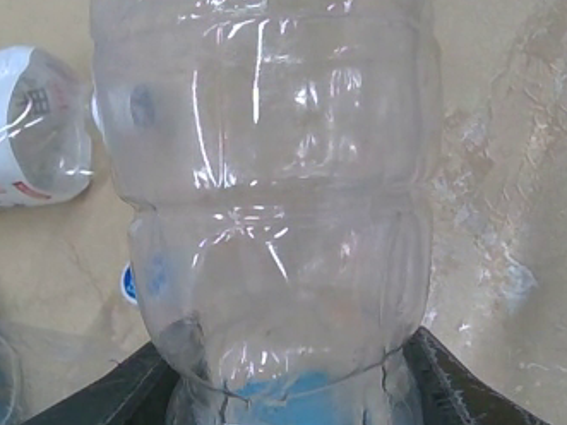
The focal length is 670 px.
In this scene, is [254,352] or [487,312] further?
[487,312]

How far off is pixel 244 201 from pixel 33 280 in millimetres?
358

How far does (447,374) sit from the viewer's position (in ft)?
0.35

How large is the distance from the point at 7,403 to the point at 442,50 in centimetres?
26.5

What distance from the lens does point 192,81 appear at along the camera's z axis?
8.8cm

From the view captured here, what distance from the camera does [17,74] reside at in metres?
0.38

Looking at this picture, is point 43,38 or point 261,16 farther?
point 43,38

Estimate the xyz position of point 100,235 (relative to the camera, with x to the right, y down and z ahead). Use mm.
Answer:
(-107, 14, 403)

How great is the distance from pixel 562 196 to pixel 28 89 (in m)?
0.28

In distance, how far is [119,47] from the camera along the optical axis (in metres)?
0.09

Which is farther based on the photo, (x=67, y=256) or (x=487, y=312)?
(x=67, y=256)

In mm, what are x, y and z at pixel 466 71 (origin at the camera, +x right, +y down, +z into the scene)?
(96, -74, 343)

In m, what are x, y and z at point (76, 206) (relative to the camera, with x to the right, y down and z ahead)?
(-0.126, -0.003, 0.418)

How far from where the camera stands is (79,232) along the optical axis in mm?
410

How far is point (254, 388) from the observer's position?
0.09 meters

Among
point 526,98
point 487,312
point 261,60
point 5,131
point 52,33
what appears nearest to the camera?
point 261,60

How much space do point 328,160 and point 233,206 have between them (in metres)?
0.01

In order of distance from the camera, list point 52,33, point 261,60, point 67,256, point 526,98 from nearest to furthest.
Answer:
point 261,60, point 526,98, point 67,256, point 52,33

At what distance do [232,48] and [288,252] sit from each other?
0.03m

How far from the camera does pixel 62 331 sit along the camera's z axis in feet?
1.27

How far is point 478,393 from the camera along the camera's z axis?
99 millimetres

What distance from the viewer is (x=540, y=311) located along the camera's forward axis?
287mm
